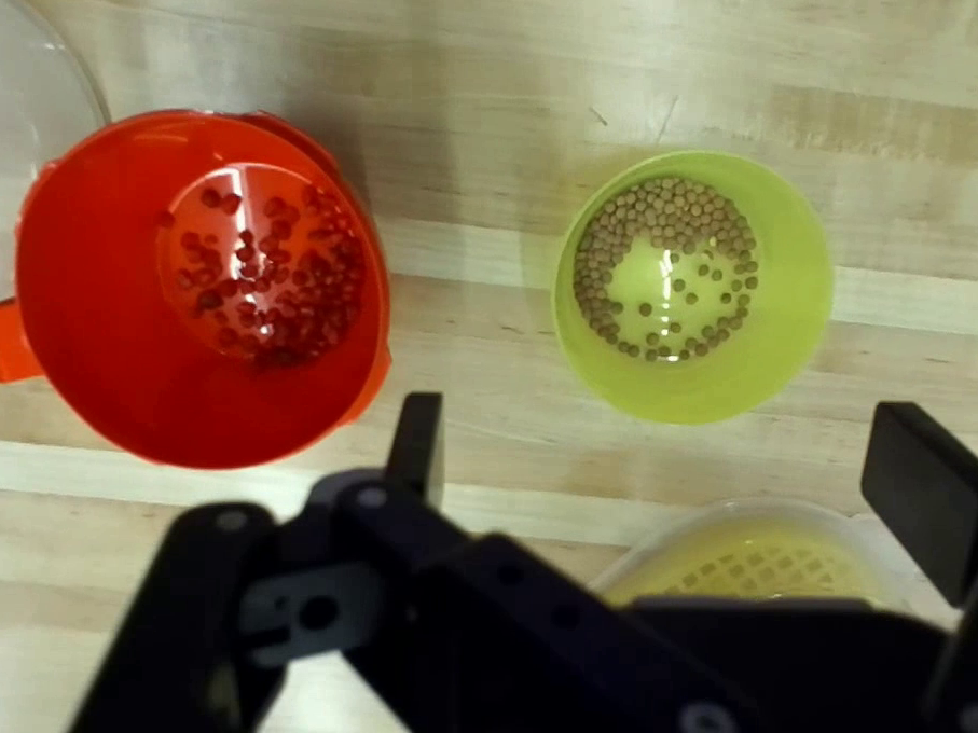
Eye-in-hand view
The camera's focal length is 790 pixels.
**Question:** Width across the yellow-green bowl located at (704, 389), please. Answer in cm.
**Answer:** 11.9

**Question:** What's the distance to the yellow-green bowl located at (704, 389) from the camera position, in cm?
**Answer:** 36.8

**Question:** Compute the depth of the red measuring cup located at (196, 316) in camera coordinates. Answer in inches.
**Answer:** 14.8

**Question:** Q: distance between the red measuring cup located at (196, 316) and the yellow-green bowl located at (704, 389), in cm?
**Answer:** 24.2

